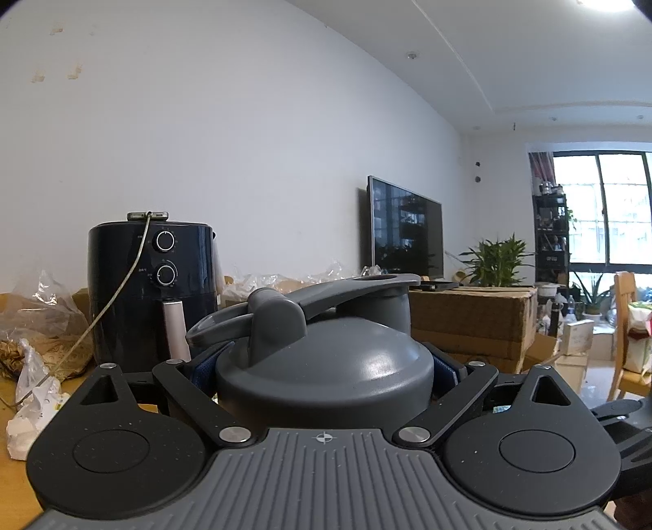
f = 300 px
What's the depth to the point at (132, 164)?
approx. 30.9 inches
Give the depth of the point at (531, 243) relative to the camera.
approx. 103.8 inches
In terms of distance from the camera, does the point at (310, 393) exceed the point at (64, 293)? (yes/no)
no
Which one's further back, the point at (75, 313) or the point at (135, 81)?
the point at (135, 81)
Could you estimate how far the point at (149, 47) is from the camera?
approx. 29.1 inches
